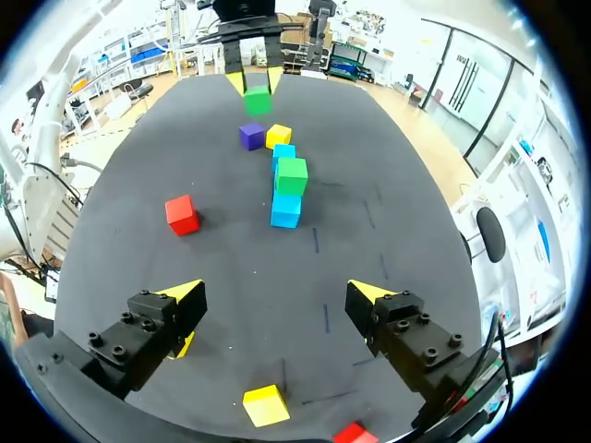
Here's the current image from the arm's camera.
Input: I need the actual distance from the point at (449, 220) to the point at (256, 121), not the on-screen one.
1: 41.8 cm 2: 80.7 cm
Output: 1
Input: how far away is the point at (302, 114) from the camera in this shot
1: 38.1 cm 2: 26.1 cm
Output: 1
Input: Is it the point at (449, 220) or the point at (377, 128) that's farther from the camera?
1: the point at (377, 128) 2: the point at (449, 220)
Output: 1
